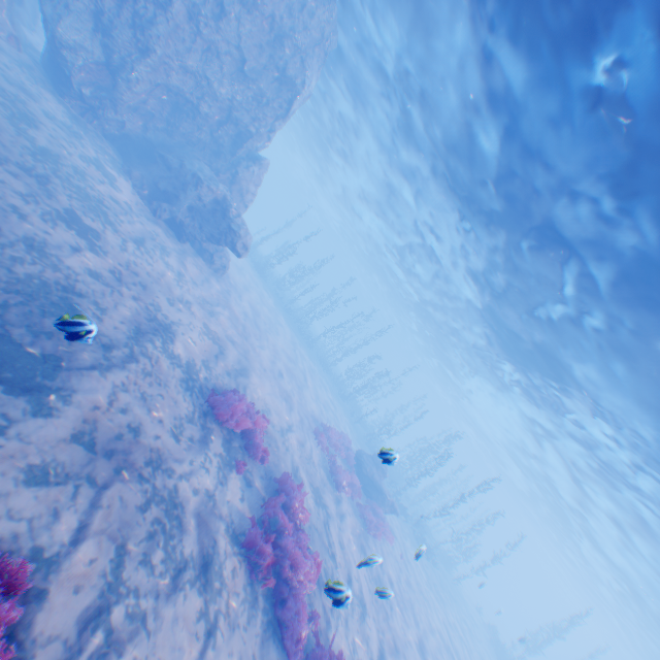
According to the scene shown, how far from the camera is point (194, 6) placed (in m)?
13.2

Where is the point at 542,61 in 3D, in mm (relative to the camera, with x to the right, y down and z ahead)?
(5631, -7104, 8727)

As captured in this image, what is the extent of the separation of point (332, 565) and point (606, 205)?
13.7m

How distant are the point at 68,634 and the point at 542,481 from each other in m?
40.4

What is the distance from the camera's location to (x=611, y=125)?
8141 mm

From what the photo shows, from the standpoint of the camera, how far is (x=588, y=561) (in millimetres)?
36094

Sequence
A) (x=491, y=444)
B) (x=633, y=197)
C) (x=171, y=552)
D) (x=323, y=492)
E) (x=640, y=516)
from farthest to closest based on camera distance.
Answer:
1. (x=491, y=444)
2. (x=640, y=516)
3. (x=323, y=492)
4. (x=633, y=197)
5. (x=171, y=552)

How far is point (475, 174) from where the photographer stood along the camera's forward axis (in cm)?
1413

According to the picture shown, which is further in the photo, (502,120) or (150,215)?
(150,215)

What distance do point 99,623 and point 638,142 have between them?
44.4 ft

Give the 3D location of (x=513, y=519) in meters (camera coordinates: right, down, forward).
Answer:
(43.40, 44.87, 78.25)

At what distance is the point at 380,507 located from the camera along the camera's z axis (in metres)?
18.7

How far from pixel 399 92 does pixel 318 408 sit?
18086 millimetres

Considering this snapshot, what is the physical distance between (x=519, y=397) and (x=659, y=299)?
57.7 ft

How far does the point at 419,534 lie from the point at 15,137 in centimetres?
3422

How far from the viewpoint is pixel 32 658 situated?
3443 mm

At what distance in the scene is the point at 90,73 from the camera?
42.5 feet

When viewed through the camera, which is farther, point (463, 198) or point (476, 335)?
point (476, 335)

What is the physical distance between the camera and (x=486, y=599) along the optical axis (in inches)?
1864

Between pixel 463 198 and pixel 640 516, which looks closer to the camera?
pixel 463 198

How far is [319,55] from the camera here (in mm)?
17828

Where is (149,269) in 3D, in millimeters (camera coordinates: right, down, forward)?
(-6119, -2040, 11156)

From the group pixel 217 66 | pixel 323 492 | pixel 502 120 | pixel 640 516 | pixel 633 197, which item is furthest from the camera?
pixel 640 516
